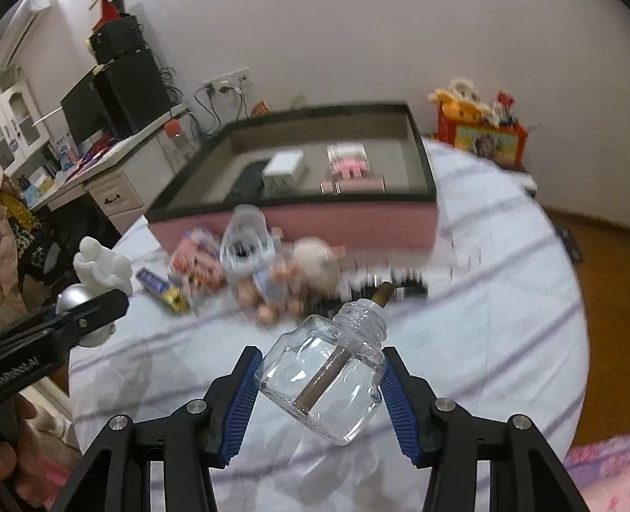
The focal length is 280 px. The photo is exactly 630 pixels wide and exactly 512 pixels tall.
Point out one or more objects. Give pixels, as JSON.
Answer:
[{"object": "glass bottle", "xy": [323, 375]}]

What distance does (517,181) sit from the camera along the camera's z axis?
757mm

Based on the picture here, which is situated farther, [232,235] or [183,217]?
[183,217]

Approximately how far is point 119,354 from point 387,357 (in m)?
0.240

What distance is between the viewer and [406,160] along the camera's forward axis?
1.039ft

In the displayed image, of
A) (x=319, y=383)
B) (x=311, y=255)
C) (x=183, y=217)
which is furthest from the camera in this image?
(x=183, y=217)

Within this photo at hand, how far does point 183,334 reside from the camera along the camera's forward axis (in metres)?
0.206

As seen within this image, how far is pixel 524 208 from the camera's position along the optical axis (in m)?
0.229

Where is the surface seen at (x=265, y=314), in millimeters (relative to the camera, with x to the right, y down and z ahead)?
(-36, 42, 195)

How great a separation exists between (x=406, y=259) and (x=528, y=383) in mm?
135

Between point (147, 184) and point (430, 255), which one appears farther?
point (147, 184)

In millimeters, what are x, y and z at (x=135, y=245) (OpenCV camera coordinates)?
(-239, -19, 313)

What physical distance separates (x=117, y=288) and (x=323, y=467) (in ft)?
0.537

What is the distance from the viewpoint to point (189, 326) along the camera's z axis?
8.28 inches

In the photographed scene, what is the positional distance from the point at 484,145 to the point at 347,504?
106.4cm

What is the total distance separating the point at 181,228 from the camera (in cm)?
25.4

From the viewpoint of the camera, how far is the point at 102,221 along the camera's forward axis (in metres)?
1.468

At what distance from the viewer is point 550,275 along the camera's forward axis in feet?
0.564
